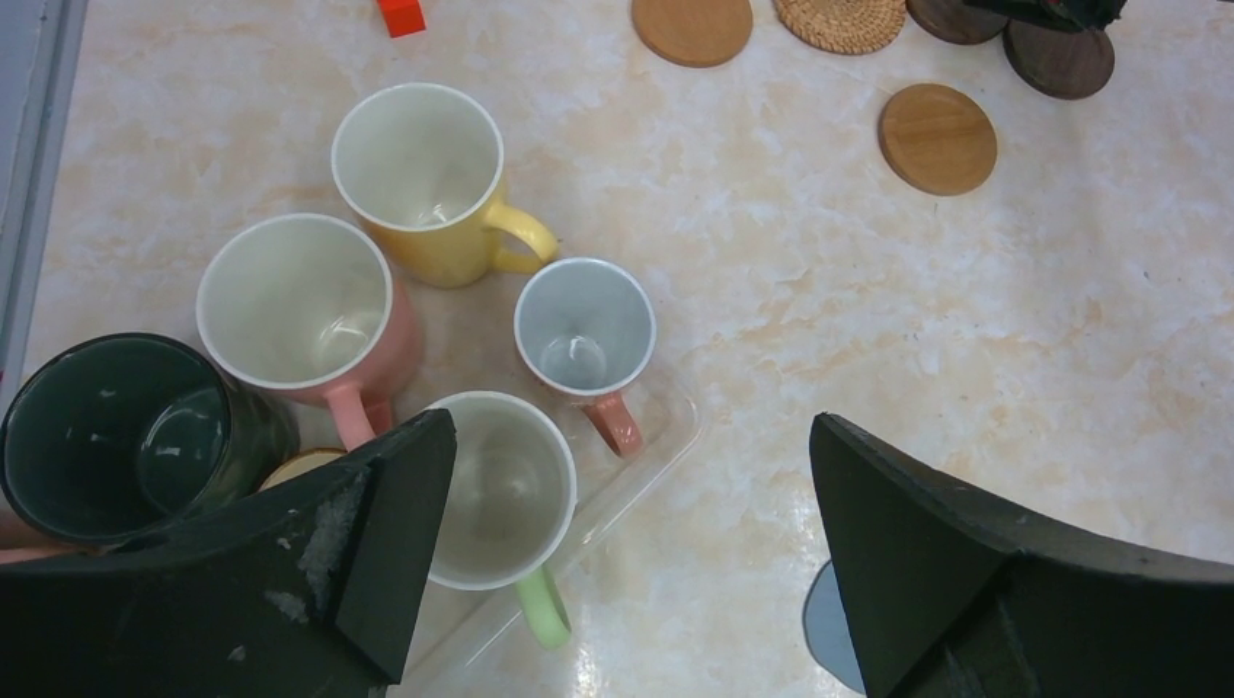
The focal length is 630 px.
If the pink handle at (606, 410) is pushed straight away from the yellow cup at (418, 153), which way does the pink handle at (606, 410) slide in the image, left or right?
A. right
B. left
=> A
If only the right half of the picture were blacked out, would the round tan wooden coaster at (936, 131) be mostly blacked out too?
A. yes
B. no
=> A
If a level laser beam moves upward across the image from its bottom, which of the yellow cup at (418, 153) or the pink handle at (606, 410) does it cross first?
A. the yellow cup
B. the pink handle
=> B
